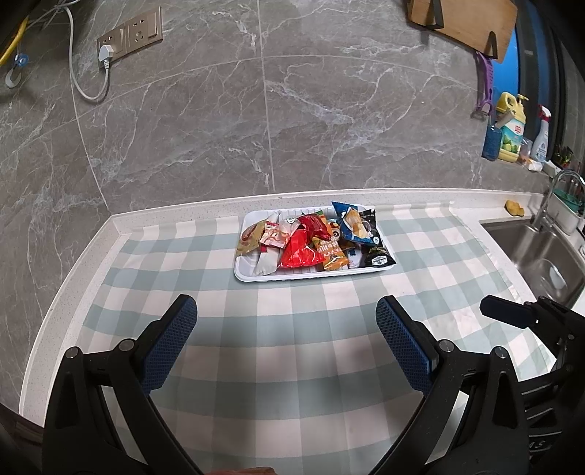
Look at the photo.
Can you tell if the snack tray @ column 255, row 279 is more than 200 mm away from the camera? True or false?
Answer: True
I'm checking: the spot at column 414, row 374 further than 100 mm from the camera? True or false?
Answer: False
From this vantage point, how far off is the spot at column 118, row 174?
Answer: 431 mm
How far does the spot at column 112, row 99 lie from the point of view of this shot?
Answer: 312 mm
Which lies at a shorter distance from the camera: the spot at column 290, row 243 or the spot at column 273, row 410?
Answer: The spot at column 273, row 410
How far is the spot at column 93, row 277 from the snack tray @ column 255, row 279?
Answer: 402 mm
Measure the spot at column 118, row 174 to the spot at column 112, row 99, straight line.
Answer: 190 mm
I need the actual distance from the spot at column 414, row 374 to the spot at column 290, row 243, not the on-screen one.
Answer: 314 mm
